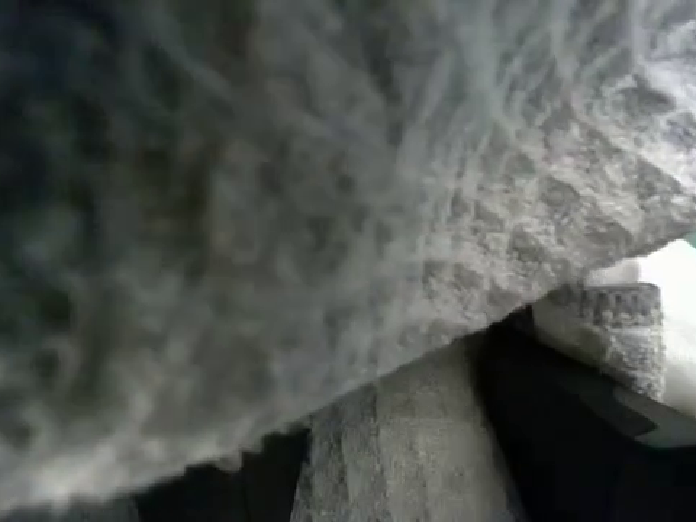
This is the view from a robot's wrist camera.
Query: If I'm looking through this camera, how far away is the spot at pixel 389,428? I need it in cm.
Result: 8.9
Query: What depth does the camera see the spot at pixel 538,260 at? I need it in cm.
Result: 6.4
Query: Which is farther away in this picture, the spot at pixel 663,226 or the spot at pixel 479,369?
Result: spot at pixel 479,369
Query: Tell me which of the spot at pixel 502,450 and the spot at pixel 474,235 is more distant from the lens.
Result: spot at pixel 502,450
Query: i need the depth for the spot at pixel 486,250
I need it in cm.
Result: 6.3
